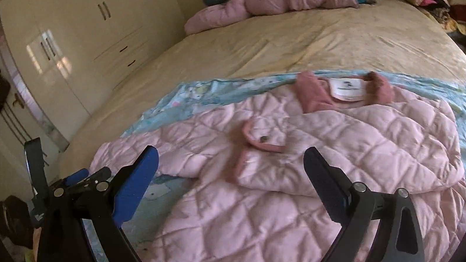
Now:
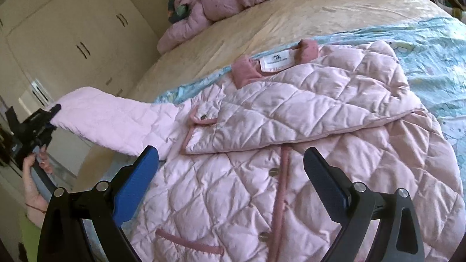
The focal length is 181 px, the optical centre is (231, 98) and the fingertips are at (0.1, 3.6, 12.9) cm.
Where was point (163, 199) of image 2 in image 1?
[197, 238]
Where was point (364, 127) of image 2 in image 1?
[429, 191]
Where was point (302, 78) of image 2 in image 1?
[385, 123]
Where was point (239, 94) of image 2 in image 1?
[313, 121]
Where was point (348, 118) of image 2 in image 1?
[423, 181]
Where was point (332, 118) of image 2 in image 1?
[412, 179]
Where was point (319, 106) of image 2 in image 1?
[402, 162]
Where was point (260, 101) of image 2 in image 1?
[345, 141]
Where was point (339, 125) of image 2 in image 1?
[416, 187]
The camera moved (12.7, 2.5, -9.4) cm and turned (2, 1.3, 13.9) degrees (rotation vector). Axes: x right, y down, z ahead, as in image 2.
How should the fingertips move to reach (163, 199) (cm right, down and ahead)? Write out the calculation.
In image 1: (197, 238)
Lens distortion: too large to triangulate
Depth ≈ 29.1 cm
Right of the camera ≈ -13.0 cm
Down from the camera ≈ 19.6 cm
From the fingertips = (right, down, depth) − fingertips = (-13.0, 19.6, 29.1) − (0.1, 3.6, 12.9) = (-13.1, 16.0, 16.2) cm
Between the fingers? no
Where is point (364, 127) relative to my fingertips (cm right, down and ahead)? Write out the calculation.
In image 1: (429, 191)
Lens distortion: too large to triangulate
Depth ≈ 20.3 cm
Right of the camera ≈ 19.0 cm
Down from the camera ≈ 4.2 cm
From the fingertips = (right, down, depth) − fingertips = (19.0, 4.2, 20.3) − (0.1, 3.6, 12.9) = (18.9, 0.6, 7.4) cm
Between the fingers? no
